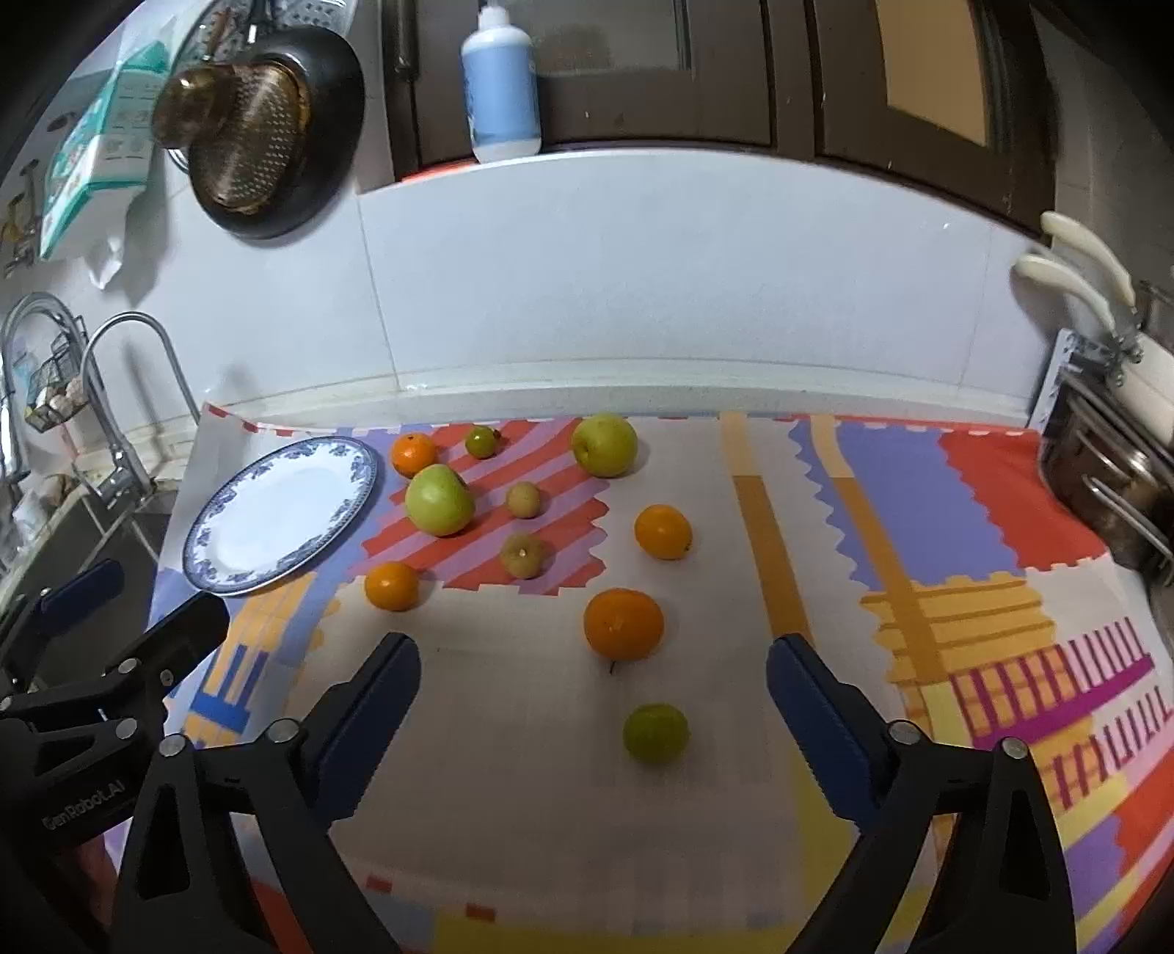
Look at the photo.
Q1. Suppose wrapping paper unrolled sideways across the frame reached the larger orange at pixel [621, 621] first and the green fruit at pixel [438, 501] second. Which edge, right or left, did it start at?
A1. right

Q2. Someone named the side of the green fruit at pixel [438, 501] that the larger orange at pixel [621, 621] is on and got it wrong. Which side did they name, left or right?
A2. left

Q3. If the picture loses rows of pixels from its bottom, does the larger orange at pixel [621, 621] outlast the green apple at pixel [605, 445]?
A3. no

